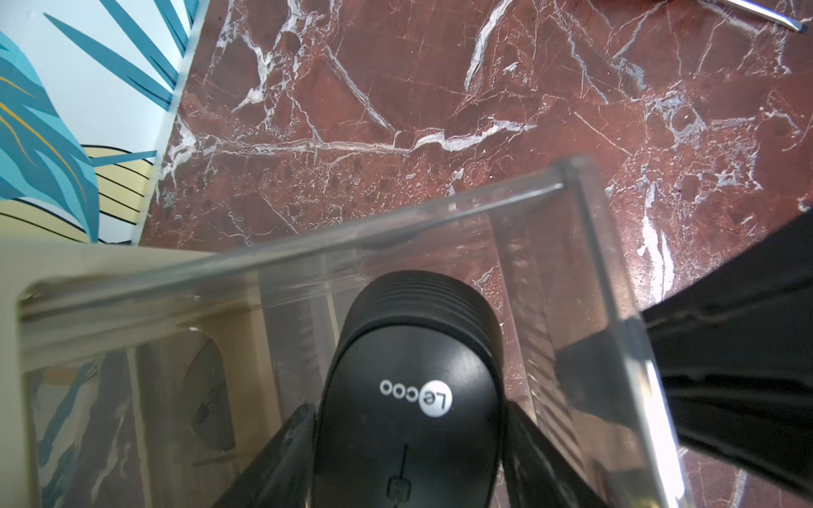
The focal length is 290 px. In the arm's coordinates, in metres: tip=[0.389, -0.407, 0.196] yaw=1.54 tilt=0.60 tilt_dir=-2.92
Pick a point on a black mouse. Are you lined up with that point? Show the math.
Black mouse: pixel (408, 352)
Spot straight below the gripper: (406, 413)
Offset right in the image ≈ 0.003 m
Offset up in the image ≈ 0.022 m
Image right, in the arm's axes = (cos(yaw), sin(yaw)) = (cos(1.54), sin(1.54)) = (0.031, 1.000)
Image up, in the arm's axes = (-sin(yaw), cos(yaw)) = (-1.000, 0.031)
Move = offset right × image right + offset up × image up = 0.003 × (0.031, 1.000) + 0.022 × (-1.000, 0.031) = (-0.022, 0.004) m
New position = tip + move = (0.389, -0.407) + (-0.022, 0.004) = (0.367, -0.403) m
Length of the move = √((-0.022)² + 0.004²) = 0.022 m
Lined up (within 0.02 m)? 0.022 ≥ 0.02, so no
